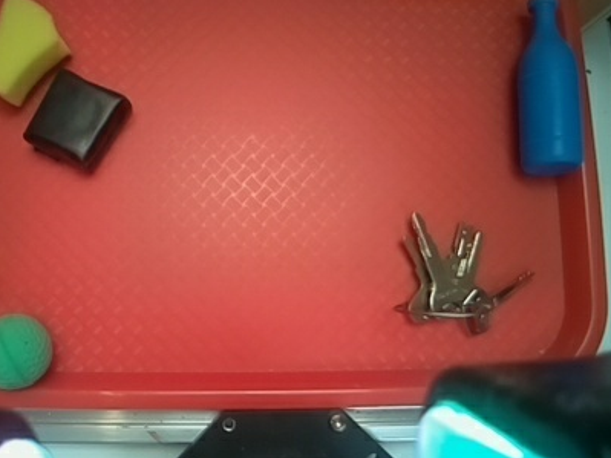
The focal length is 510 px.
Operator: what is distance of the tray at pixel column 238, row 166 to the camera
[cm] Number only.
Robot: 29.9
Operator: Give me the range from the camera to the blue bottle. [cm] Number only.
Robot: 30.4
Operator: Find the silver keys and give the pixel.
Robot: column 450, row 278
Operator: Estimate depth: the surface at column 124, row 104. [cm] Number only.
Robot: 28.2
